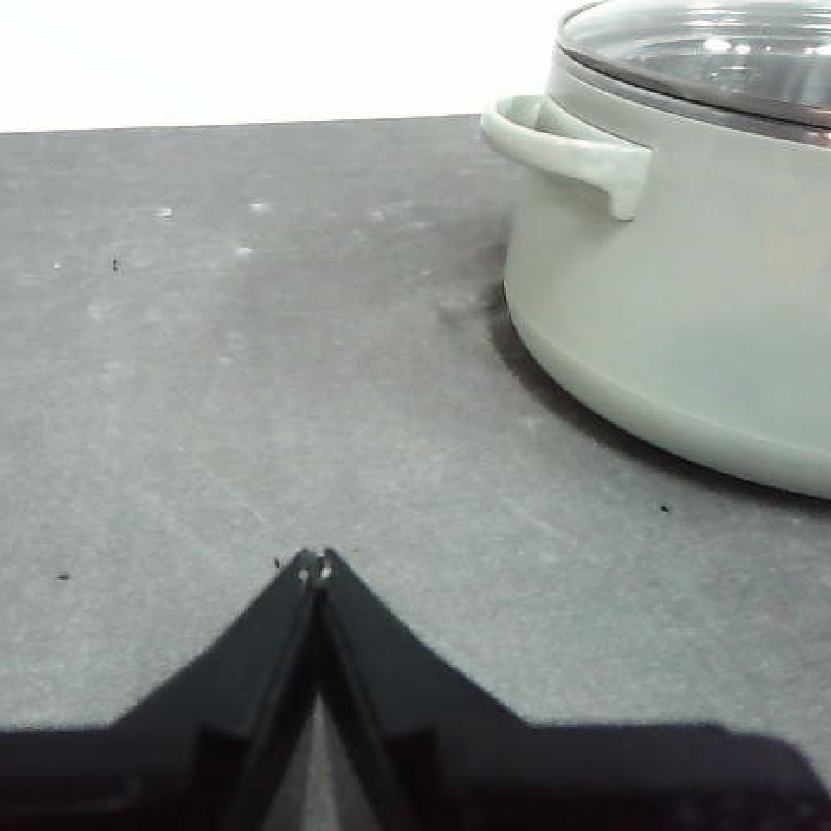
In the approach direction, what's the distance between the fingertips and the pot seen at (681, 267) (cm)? 15.9 centimetres
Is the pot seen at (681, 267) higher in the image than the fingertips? yes
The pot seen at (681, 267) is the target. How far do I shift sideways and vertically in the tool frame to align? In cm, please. right: 12.0 centimetres, then up: 2.5 centimetres
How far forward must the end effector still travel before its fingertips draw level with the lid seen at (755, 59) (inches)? 12.1 inches
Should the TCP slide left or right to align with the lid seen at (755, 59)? right
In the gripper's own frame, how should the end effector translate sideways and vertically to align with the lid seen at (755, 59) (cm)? right: 20.9 centimetres, then up: 9.9 centimetres
